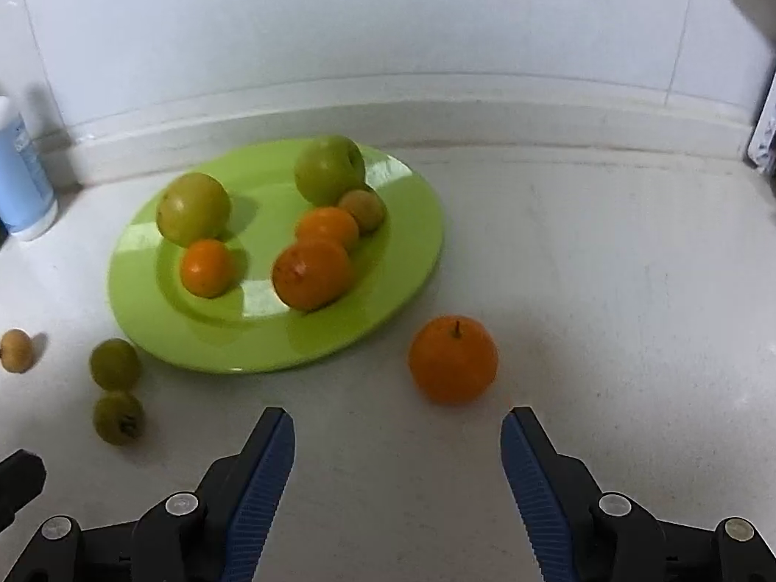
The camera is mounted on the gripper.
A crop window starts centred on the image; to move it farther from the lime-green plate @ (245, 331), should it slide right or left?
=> right
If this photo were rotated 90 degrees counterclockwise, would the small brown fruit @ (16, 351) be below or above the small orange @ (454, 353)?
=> below
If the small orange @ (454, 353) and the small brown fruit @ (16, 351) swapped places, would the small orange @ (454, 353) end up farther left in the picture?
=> yes
